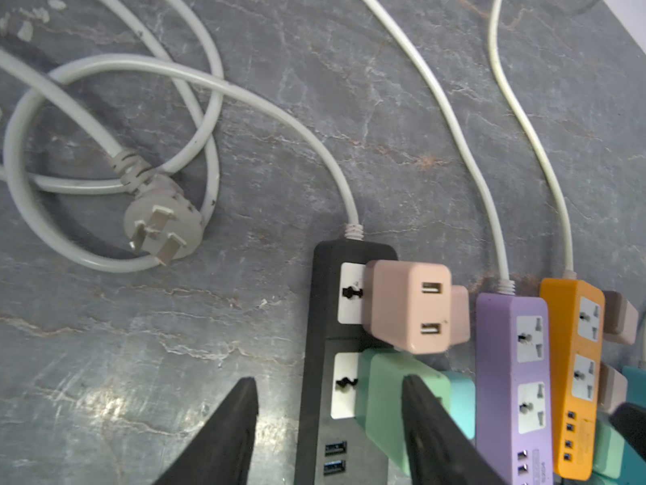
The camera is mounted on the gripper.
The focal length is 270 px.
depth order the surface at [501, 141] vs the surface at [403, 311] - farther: the surface at [501, 141]
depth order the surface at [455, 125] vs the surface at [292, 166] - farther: the surface at [455, 125]
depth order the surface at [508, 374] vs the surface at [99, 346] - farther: the surface at [508, 374]
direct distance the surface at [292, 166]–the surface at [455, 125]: 16 centimetres
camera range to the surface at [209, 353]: 16 centimetres
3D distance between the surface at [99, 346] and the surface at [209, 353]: 5 centimetres
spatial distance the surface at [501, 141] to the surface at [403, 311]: 24 centimetres
